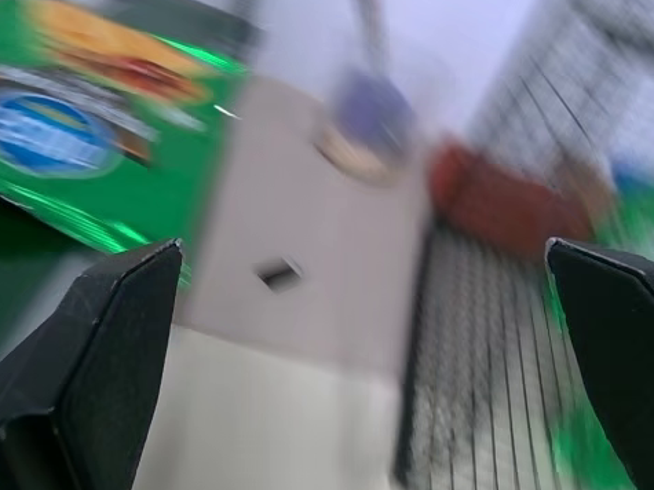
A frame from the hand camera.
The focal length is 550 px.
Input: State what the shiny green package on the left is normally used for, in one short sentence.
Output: It is normally used to hold and protect a packaged food product.
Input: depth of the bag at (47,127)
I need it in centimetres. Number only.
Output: 25.9
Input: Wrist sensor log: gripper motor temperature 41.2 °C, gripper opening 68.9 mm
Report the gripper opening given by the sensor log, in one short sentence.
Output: The gripper opening is 68.9 mm.
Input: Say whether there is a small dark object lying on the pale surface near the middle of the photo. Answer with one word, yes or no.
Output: Yes
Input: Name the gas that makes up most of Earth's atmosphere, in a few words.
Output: Nitrogen gas
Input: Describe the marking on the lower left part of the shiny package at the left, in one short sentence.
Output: It has a blue oval logo with pale lettering.
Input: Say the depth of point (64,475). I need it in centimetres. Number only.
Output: 6.3
